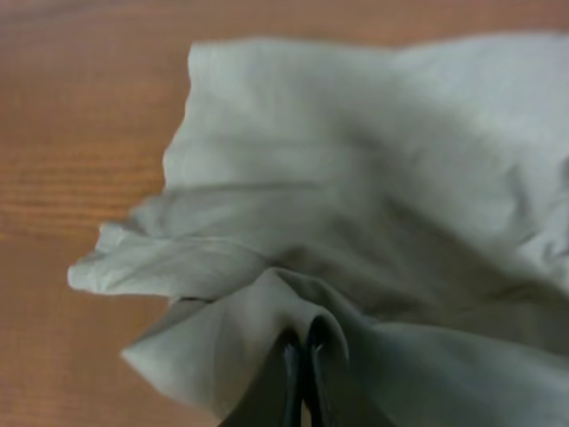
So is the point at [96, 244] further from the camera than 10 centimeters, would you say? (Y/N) Y
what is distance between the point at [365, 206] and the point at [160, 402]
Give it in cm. 17.6 centimeters
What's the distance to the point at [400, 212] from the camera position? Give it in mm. 242 millimeters
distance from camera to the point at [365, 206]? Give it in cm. 24.9 centimeters
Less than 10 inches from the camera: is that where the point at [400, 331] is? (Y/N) Y
